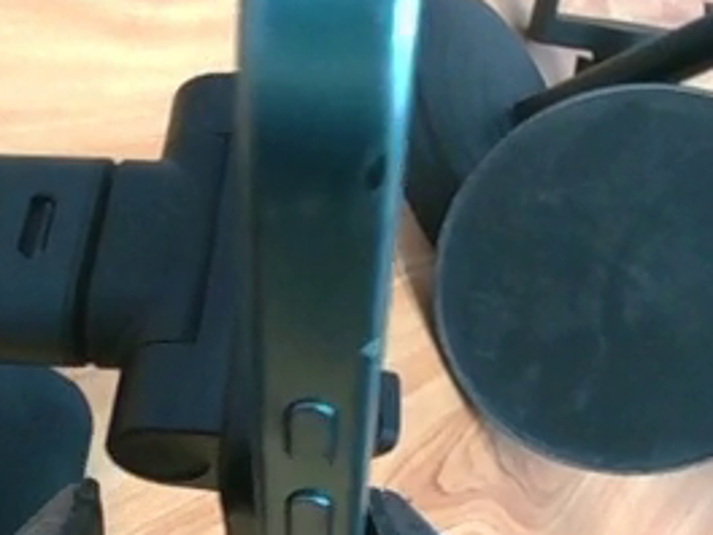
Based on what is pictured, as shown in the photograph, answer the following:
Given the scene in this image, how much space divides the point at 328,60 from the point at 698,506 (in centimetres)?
47.7

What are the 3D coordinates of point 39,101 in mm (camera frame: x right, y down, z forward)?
(-68, -35, 248)

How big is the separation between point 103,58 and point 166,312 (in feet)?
0.562

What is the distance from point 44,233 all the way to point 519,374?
24.8 centimetres

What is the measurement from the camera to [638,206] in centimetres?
33.8

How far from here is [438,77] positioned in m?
0.374

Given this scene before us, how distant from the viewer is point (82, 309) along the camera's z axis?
0.117 m

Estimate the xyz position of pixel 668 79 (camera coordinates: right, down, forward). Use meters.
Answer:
(0.095, -0.057, 0.379)

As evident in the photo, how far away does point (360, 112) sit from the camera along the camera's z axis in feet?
0.175

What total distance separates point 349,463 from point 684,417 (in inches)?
11.46

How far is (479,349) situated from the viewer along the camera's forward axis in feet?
1.157

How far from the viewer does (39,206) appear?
0.123 m

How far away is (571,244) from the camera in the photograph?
343 millimetres

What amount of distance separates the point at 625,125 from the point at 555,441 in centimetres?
9.5

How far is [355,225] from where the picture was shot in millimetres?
58

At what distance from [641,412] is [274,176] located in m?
0.311

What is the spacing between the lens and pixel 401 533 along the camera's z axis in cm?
12.3

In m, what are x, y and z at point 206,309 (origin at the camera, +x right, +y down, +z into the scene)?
(-0.015, 0.004, 0.115)
